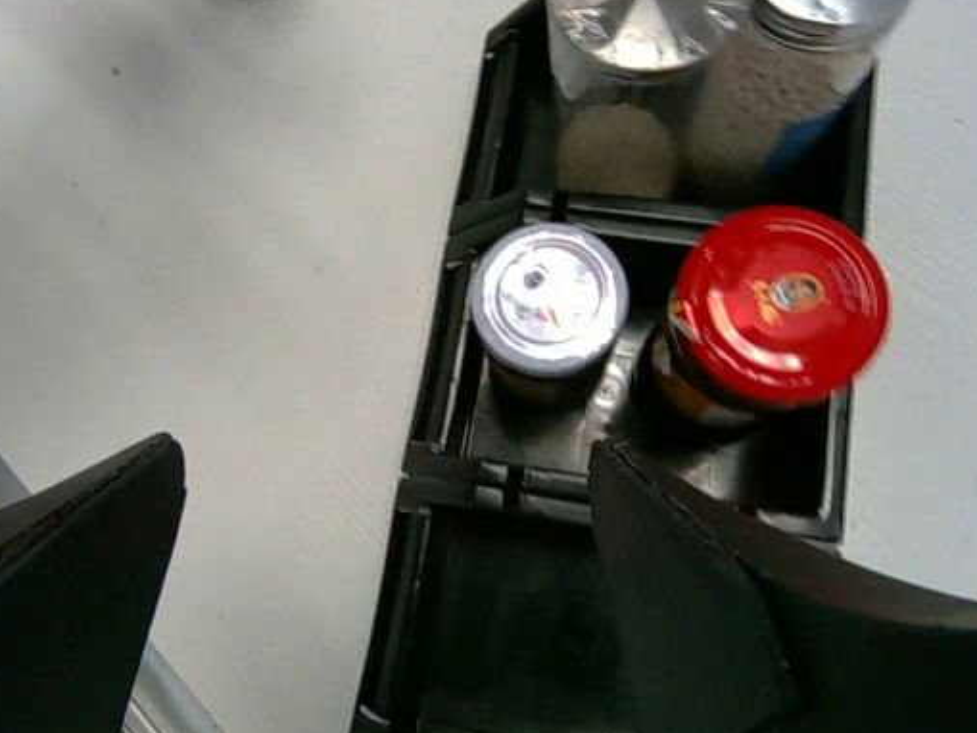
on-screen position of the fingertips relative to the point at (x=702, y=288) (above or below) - below
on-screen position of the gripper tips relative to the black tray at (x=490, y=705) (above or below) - above
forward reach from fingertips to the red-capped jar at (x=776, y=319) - 8.4 cm
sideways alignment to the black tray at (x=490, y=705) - right: 4.1 cm
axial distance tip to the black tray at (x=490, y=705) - 1.9 cm
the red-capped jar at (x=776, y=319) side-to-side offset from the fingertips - right: 12.1 cm
